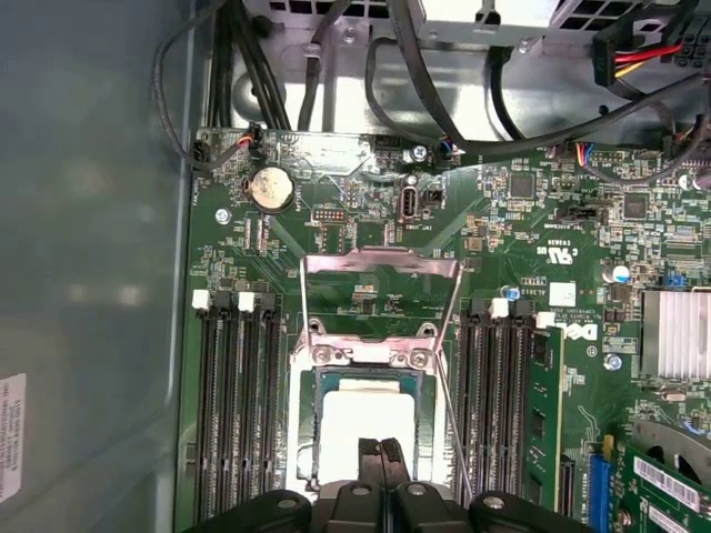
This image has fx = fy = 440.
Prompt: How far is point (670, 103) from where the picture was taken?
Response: around 0.223 meters

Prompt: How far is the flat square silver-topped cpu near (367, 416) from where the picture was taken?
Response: around 0.204 meters

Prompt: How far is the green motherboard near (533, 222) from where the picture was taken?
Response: around 0.218 meters

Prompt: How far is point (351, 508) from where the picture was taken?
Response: around 0.099 meters

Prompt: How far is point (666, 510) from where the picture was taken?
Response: around 0.168 meters

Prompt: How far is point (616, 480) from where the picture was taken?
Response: around 0.198 meters

